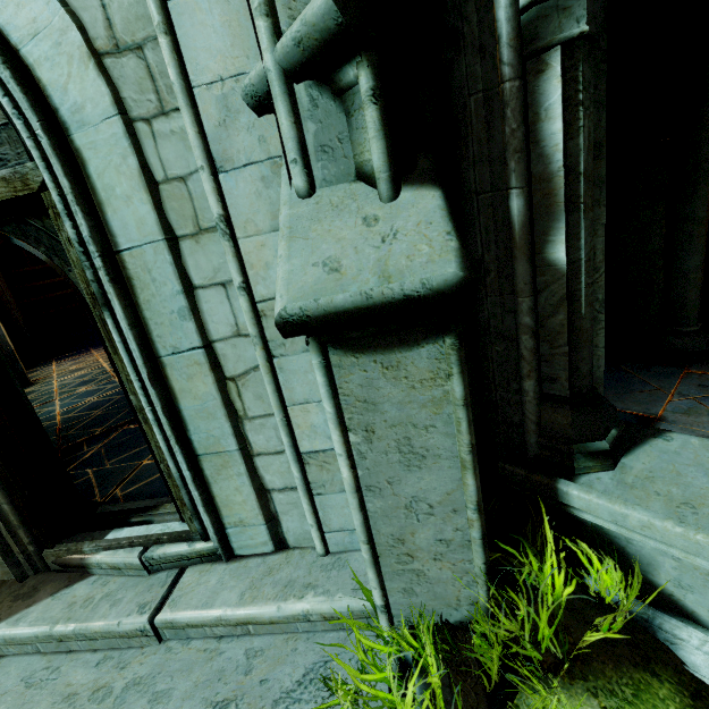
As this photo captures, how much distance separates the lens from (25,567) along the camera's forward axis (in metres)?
2.99

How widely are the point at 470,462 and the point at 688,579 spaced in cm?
116

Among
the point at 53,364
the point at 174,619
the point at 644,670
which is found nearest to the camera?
the point at 644,670

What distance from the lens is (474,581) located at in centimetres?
178

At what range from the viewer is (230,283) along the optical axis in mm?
2112

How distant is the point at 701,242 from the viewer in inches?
136

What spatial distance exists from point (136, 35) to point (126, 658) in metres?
3.65

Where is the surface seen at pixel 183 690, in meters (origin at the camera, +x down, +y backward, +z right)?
(1.98, -2.16, -1.01)

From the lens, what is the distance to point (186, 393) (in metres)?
2.34

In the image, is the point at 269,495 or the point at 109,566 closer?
the point at 269,495

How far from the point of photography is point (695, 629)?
166cm

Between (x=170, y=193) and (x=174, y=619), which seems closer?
(x=170, y=193)

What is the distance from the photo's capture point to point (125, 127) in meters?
1.85

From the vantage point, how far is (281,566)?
2634 millimetres

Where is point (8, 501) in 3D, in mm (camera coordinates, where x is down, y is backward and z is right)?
(1133, -2810, -2658)

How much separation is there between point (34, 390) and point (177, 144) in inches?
383

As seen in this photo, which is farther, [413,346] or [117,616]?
[117,616]

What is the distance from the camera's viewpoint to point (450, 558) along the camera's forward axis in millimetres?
1745

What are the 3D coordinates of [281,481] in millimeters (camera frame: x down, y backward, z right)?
(896, -2570, -512)

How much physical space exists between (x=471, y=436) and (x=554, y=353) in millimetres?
797

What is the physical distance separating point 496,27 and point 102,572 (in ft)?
14.0

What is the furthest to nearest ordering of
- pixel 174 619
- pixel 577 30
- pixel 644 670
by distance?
pixel 174 619
pixel 644 670
pixel 577 30

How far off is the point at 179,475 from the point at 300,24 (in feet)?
8.60
